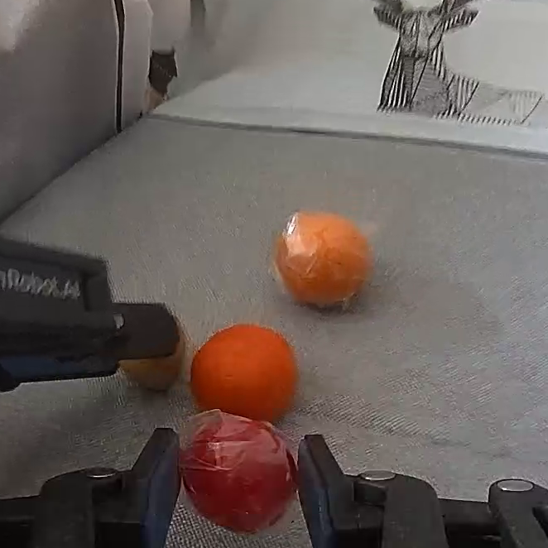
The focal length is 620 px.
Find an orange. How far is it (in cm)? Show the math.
Position in the image: (243, 372)
Edges: (193, 360), (296, 380)
Apparent size = sqrt((296 - 193)**2 + (380 - 360)**2) = 105 px
True size ~ 3.7 cm
Distance from the camera = focal length * true size / apparent size = 620 * 3.7 / 105 = 21.8 cm
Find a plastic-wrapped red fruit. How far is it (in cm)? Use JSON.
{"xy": [238, 472], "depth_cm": 13.2}
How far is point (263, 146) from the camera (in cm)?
38.0
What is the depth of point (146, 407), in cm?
23.7
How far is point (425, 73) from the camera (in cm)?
39.8
